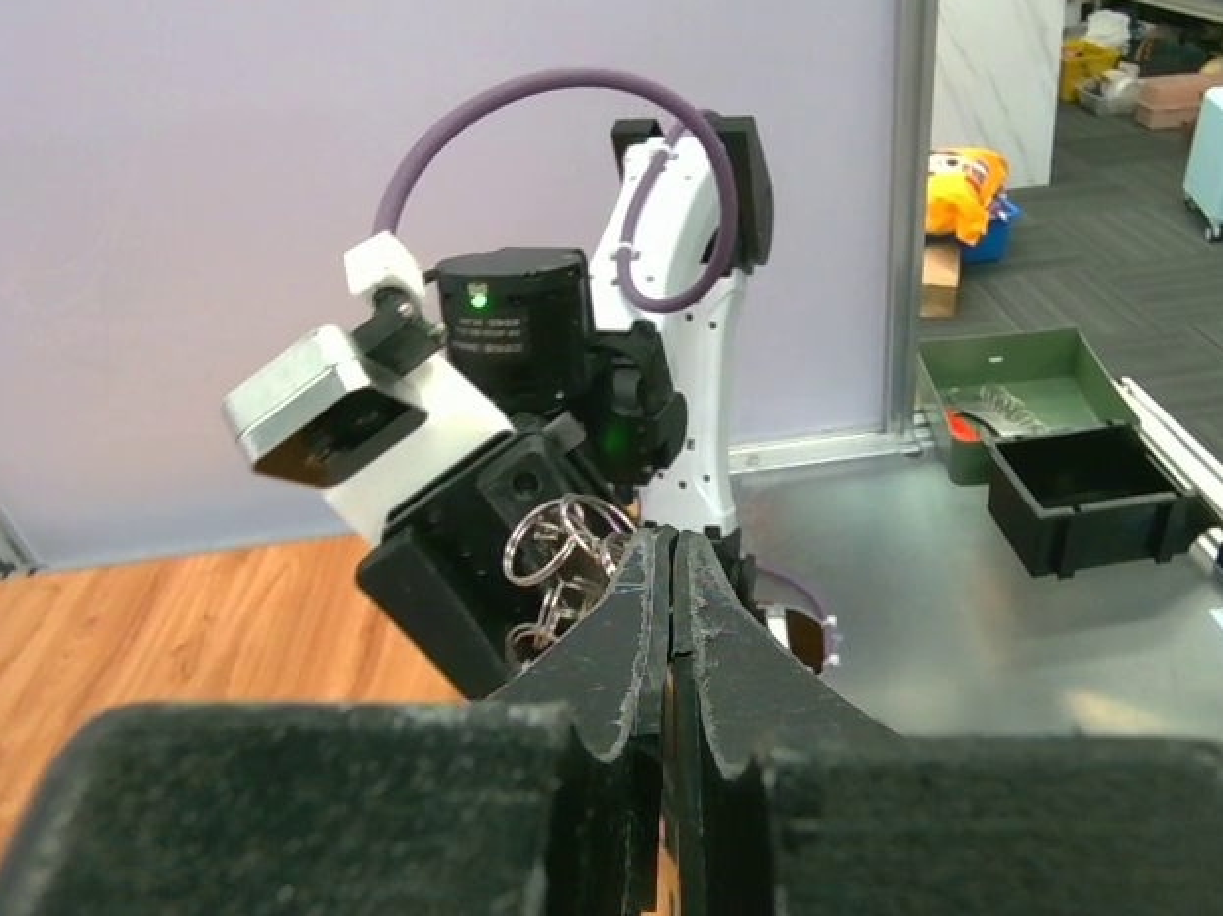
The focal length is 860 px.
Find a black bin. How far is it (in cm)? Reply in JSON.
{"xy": [1091, 509], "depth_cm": 71.4}
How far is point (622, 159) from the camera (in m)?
0.555
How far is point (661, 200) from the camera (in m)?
0.500
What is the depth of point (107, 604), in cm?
86.1
